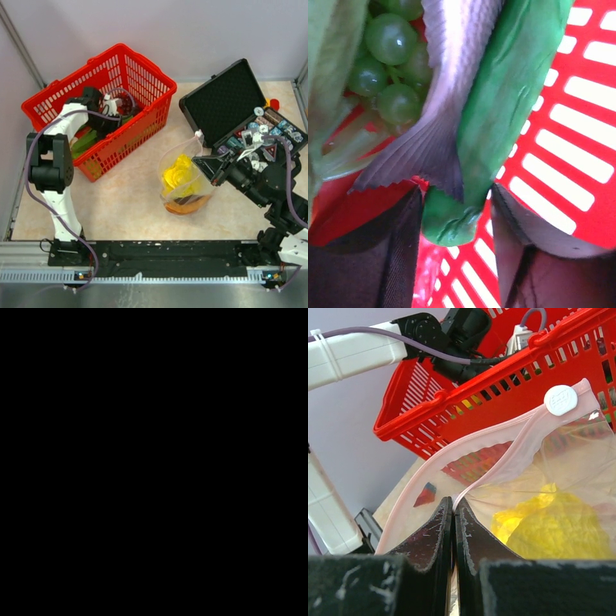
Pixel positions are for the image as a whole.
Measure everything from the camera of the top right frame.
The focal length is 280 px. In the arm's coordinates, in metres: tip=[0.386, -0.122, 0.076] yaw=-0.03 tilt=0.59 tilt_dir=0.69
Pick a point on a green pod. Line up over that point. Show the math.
Green pod: pixel (501, 95)
Where the gripper would land: (457, 190)
Offset right in the picture ≈ 0.009 m
Offset up in the picture ≈ 0.055 m
Picture right, in the arm's axes = (cos(yaw), sin(yaw)) = (cos(-0.03), sin(-0.03)) = (1.000, -0.030)
Picture up, in the arm's axes = (-sin(yaw), cos(yaw)) = (0.030, 1.000)
Move = offset right × picture right + offset up × picture up = 0.009 × (1.000, -0.030) + 0.055 × (0.030, 1.000) = (0.011, 0.055) m
Target = tip + move = (0.386, -0.122) + (0.011, 0.055) = (0.397, -0.067) m
Length of the move = √(0.011² + 0.055²) = 0.056 m
Already lined up (within 0.02 m)? 0.056 ≥ 0.02, so no
